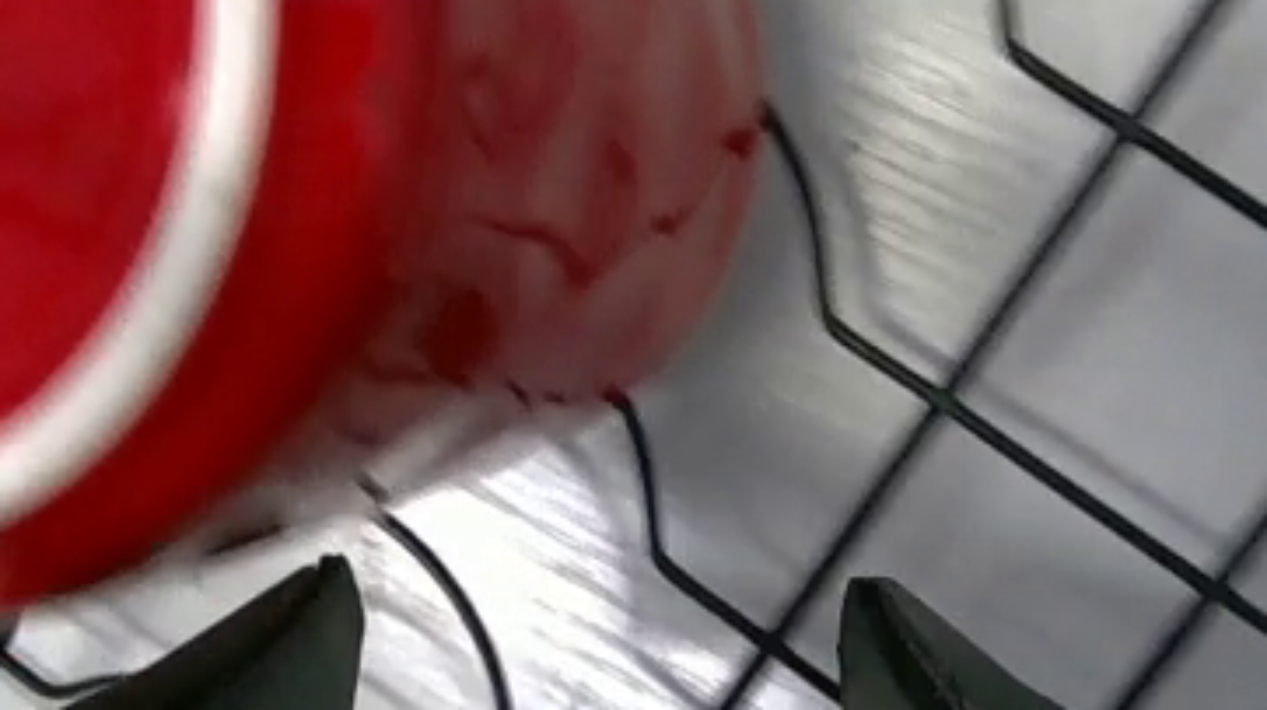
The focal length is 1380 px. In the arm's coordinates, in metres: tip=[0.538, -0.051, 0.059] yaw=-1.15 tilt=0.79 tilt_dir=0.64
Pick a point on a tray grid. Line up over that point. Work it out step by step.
Tray grid: pixel (1181, 292)
Spot straight below the gripper: (667, 541)
Gap right in the image ≈ 0.063 m
Gap up in the image ≈ 0.034 m
Image right, in the arm's axes = (cos(yaw), sin(yaw)) = (cos(-1.15), sin(-1.15)) = (0.408, -0.913)
Image up, in the arm's axes = (-sin(yaw), cos(yaw)) = (0.913, 0.408)
Move = gap right × image right + gap up × image up = 0.063 × (0.408, -0.913) + 0.034 × (0.913, 0.408) = (0.057, -0.044) m
New position = tip + move = (0.538, -0.051) + (0.057, -0.044) = (0.595, -0.095) m
Distance to move = √(0.057² + (-0.044)²) = 0.072 m
Already lined up (within 0.02 m)? 0.072 ≥ 0.02, so no
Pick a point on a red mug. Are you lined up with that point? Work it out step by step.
Red mug: pixel (29, 50)
Spot straight below the gripper: (667, 541)
Gap right in the image ≈ -0.016 m
Gap up in the image ≈ 0.049 m
Image right, in the arm's axes = (cos(yaw), sin(yaw)) = (cos(-1.15), sin(-1.15)) = (0.408, -0.913)
Image up, in the arm's axes = (-sin(yaw), cos(yaw)) = (0.913, 0.408)
Move = gap right × image right + gap up × image up = -0.016 × (0.408, -0.913) + 0.049 × (0.913, 0.408) = (0.038, 0.035) m
New position = tip + move = (0.538, -0.051) + (0.038, 0.035) = (0.576, -0.016) m
Distance to move = √(0.038² + 0.035²) = 0.052 m
Lined up (within 0.02 m)? 0.052 ≥ 0.02, so no
